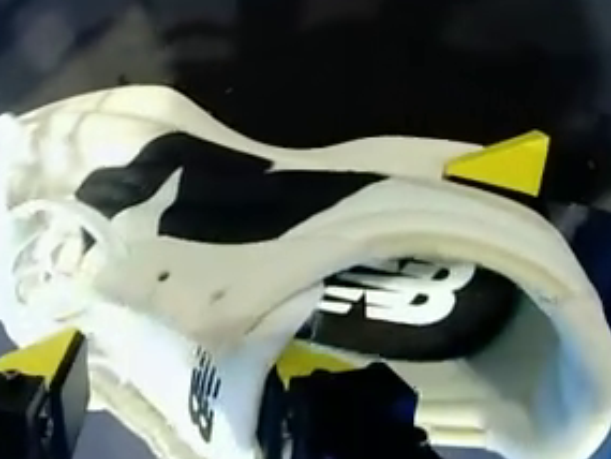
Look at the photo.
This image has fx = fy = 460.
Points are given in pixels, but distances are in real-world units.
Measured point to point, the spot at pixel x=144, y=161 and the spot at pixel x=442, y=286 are 119 millimeters apart.
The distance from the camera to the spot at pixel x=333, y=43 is 174 millimeters.
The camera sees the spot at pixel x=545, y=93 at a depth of 179 millimeters.
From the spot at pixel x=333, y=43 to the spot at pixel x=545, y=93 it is 101 millimeters.
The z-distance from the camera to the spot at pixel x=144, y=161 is 142 millimeters.
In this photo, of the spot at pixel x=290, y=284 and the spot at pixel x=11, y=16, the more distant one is the spot at pixel x=11, y=16.
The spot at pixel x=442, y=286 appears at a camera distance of 169 millimeters.
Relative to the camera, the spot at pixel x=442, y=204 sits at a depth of 123 millimeters.
